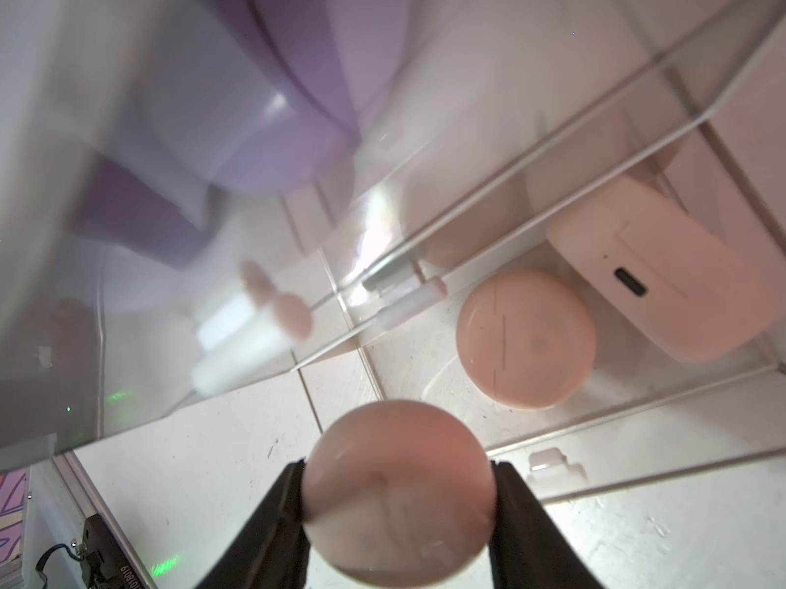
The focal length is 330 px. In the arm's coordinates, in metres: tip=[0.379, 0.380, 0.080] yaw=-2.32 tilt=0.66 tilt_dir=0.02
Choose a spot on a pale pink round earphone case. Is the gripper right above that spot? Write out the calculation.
Pale pink round earphone case: at (398, 500)
Spot straight below the gripper: (409, 482)
Gap right in the picture ≈ 0.007 m, after correcting for the viewing angle (in raw pixels, the point is left of the landing spot)
Gap up in the picture ≈ 0.006 m, after correcting for the viewing angle (in raw pixels, the point is below the landing spot)
Picture right, in the arm's axes = (cos(yaw), sin(yaw)) = (cos(-2.32), sin(-2.32)) = (-0.681, -0.732)
Picture up, in the arm's axes = (-sin(yaw), cos(yaw)) = (0.732, -0.681)
Move = gap right × picture right + gap up × picture up = 0.007 × (-0.681, -0.732) + 0.006 × (0.732, -0.681) = (0.000, -0.009) m
Goal = tip + move = (0.379, 0.380) + (0.000, -0.009) = (0.379, 0.371) m
Distance to move = √(0.000² + (-0.009)²) = 0.009 m
Lined up (within 0.02 m)? 0.009 < 0.02, so yes
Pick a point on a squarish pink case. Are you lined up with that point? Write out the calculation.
Squarish pink case: at (662, 275)
Spot straight below the gripper: (409, 482)
Gap right in the picture ≈ 0.061 m
Gap up in the picture ≈ 0.056 m
Picture right, in the arm's axes = (cos(yaw), sin(yaw)) = (cos(-2.32), sin(-2.32)) = (-0.681, -0.732)
Picture up, in the arm's axes = (-sin(yaw), cos(yaw)) = (0.732, -0.681)
Move = gap right × picture right + gap up × picture up = 0.061 × (-0.681, -0.732) + 0.056 × (0.732, -0.681) = (-0.001, -0.083) m
Goal = tip + move = (0.379, 0.380) + (-0.001, -0.083) = (0.378, 0.297) m
Distance to move = √((-0.001)² + (-0.083)²) = 0.083 m
Lined up (within 0.02 m)? 0.083 ≥ 0.02, so no
